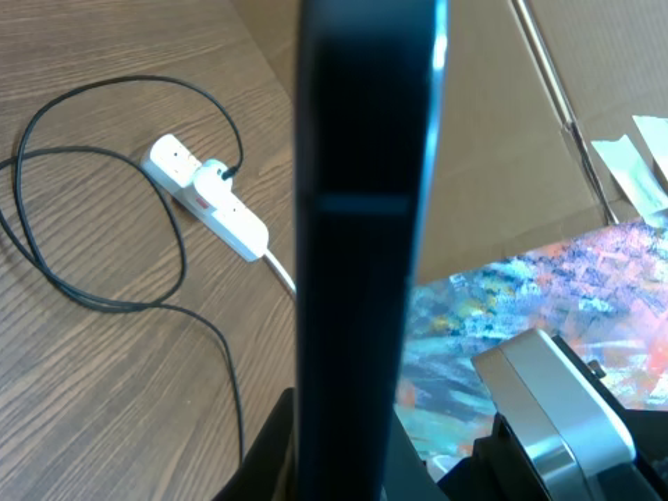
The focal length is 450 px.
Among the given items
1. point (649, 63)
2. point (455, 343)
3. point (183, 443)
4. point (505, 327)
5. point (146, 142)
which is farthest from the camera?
point (455, 343)

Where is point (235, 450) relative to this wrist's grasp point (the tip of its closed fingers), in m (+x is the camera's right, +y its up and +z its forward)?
(-0.110, -0.199, 0.426)

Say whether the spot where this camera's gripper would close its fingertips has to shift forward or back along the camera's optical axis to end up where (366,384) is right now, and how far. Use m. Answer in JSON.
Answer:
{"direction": "back", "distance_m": 0.042}

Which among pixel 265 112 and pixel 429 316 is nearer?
pixel 265 112

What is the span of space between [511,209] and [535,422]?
845 millimetres

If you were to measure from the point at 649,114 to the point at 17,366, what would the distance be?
0.93 metres

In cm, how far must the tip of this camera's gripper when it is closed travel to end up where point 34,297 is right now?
39.9

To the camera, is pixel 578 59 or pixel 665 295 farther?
pixel 665 295

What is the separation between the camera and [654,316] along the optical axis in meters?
0.93

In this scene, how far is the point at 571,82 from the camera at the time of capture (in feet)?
2.50

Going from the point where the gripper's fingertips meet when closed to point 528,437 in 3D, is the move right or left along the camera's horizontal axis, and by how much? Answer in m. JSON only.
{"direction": "right", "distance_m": 0.054}

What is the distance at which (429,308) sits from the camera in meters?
1.11

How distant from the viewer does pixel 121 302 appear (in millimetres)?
462

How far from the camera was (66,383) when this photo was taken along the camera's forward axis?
39.2 cm

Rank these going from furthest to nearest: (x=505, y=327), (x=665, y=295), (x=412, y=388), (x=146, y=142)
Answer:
(x=412, y=388) → (x=505, y=327) → (x=665, y=295) → (x=146, y=142)

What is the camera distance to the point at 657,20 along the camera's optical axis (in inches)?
27.22

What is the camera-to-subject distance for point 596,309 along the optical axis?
967 millimetres

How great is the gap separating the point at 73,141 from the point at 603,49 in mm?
778

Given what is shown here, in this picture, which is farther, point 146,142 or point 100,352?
point 146,142

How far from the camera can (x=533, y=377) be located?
125mm

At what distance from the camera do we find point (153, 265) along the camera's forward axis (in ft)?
1.68

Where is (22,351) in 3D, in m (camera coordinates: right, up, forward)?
(-0.265, -0.086, 0.371)

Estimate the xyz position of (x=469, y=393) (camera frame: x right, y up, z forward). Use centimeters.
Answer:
(35.8, -37.8, 120.8)

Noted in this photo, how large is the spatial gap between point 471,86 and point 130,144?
585 mm

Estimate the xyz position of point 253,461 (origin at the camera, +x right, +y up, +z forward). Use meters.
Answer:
(-0.011, -0.029, 0.062)

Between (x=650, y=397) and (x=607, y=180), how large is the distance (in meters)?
0.54

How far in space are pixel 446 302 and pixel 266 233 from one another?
0.58m
